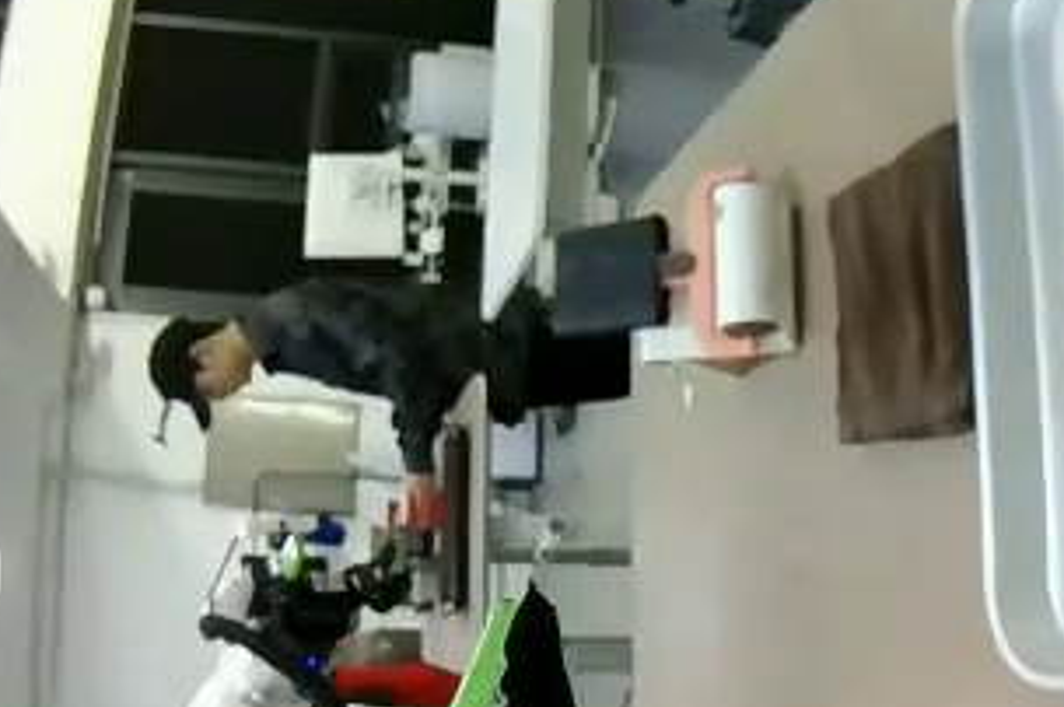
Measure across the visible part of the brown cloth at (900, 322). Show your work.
Actual span ≈ 15.8 cm
Edge pixels: (892, 162), (907, 438)
Span in the image = √((907 − 892)² + (438 − 162)²) = 276 px
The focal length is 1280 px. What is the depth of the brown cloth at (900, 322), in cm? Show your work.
Depth = focal length × actual span ÷ span in the image = 1280 × 15.8 ÷ 276 = 73.3 cm
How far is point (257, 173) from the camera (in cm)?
630.7
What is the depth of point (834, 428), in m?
0.798
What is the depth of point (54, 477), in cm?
546.2
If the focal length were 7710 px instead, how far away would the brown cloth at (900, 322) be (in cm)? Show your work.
Depth = focal length × actual span ÷ span in the image = 7710 × 15.8 ÷ 276 = 441.4 cm
